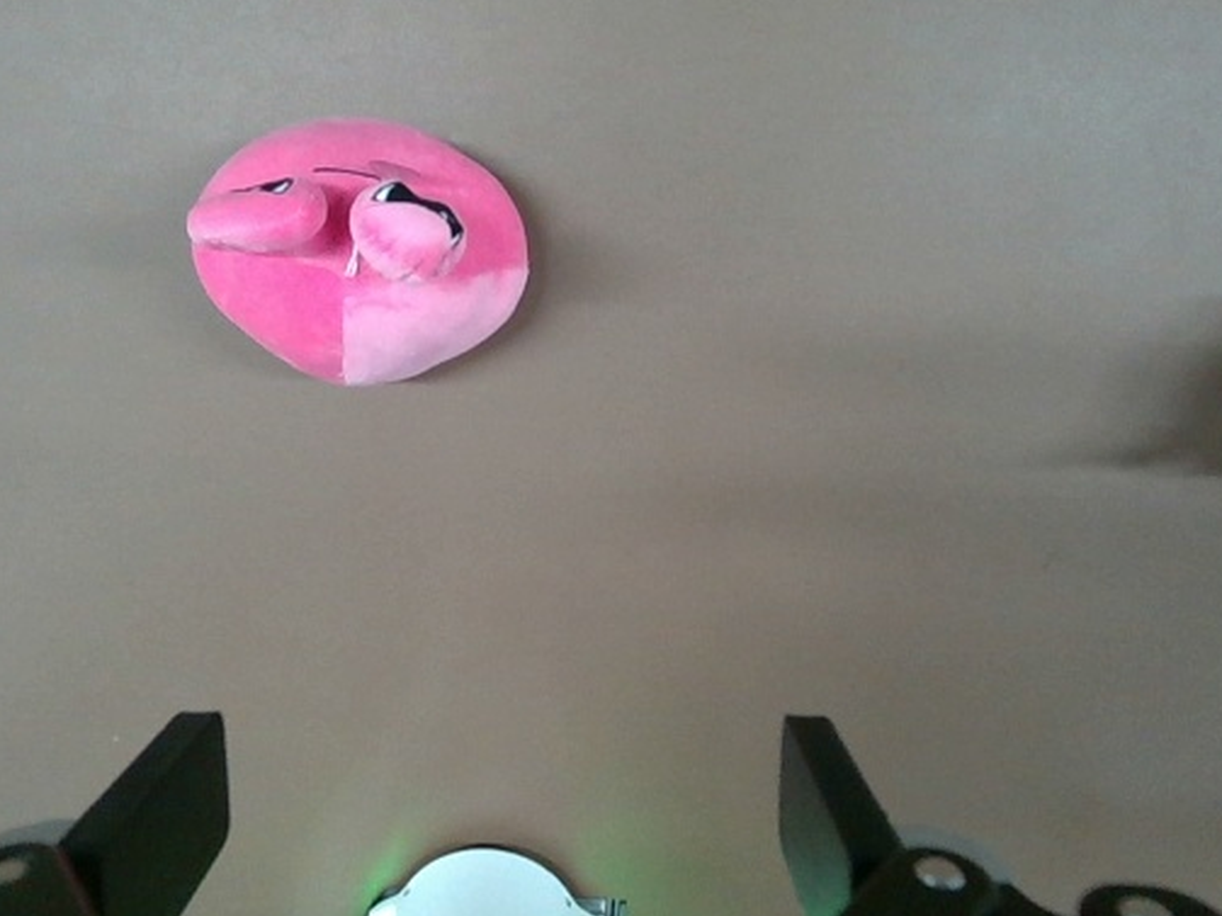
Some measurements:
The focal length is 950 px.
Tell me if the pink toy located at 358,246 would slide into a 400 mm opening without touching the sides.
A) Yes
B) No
A) Yes
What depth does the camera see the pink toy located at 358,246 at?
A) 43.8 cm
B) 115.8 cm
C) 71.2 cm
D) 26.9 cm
A) 43.8 cm
